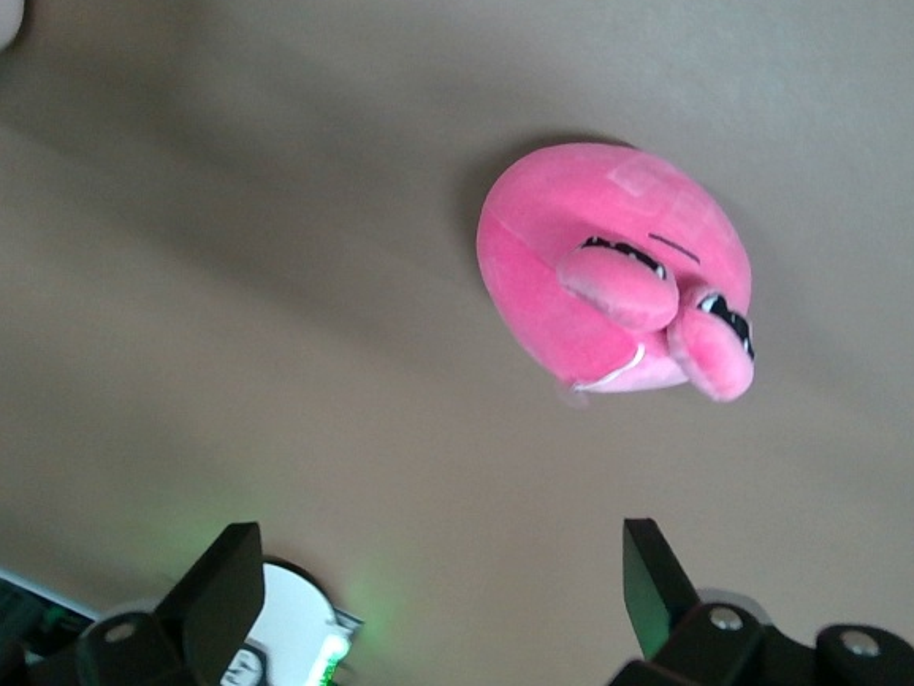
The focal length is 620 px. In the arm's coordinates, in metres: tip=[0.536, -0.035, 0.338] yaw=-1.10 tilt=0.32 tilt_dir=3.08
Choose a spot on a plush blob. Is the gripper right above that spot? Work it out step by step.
Plush blob: pixel (615, 270)
Going straight down, the gripper lands at: (524, 265)
Offset right in the image ≈ 0.049 m
Offset up in the image ≈ 0.023 m
Image right, in the arm's axes = (cos(yaw), sin(yaw)) = (cos(-1.10), sin(-1.10)) = (0.454, -0.891)
Image up, in the arm's axes = (-sin(yaw), cos(yaw)) = (0.891, 0.454)
Move = offset right · image right + offset up · image up = 0.049 · (0.454, -0.891) + 0.023 · (0.891, 0.454) = (0.043, -0.033) m
Goal = tip + move = (0.536, -0.035) + (0.043, -0.033) = (0.579, -0.068) m
Distance to move = √(0.043² + (-0.033)²) = 0.054 m
Lined up (within 0.02 m)? 0.054 ≥ 0.02, so no
